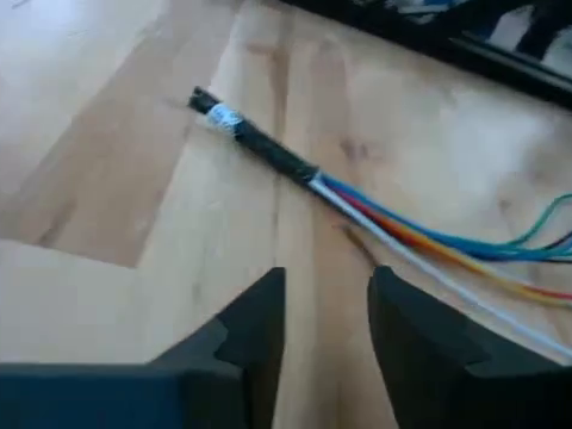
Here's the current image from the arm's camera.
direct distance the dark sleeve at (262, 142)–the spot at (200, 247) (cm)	6
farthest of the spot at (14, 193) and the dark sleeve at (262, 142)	dark sleeve at (262, 142)
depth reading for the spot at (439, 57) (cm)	41
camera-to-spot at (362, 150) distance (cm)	22
